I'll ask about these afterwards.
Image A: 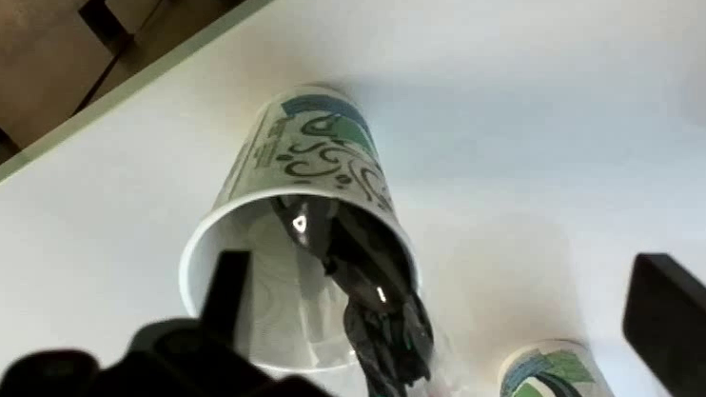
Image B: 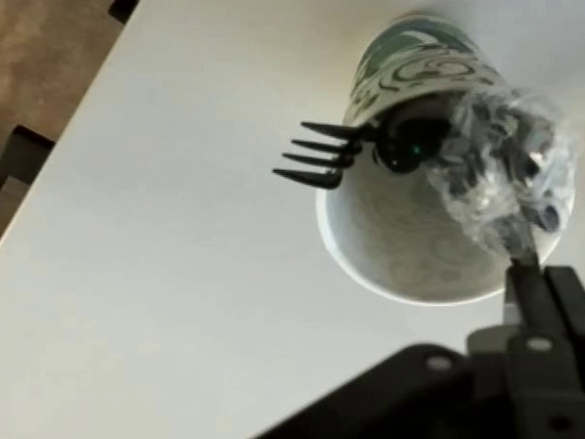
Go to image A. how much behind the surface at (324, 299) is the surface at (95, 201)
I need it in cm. 10.0
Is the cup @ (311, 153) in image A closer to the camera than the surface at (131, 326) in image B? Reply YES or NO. YES
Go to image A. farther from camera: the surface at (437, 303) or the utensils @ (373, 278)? surface at (437, 303)
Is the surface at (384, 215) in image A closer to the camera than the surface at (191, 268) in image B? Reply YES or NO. YES
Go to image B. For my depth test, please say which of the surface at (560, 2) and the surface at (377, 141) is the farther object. surface at (560, 2)
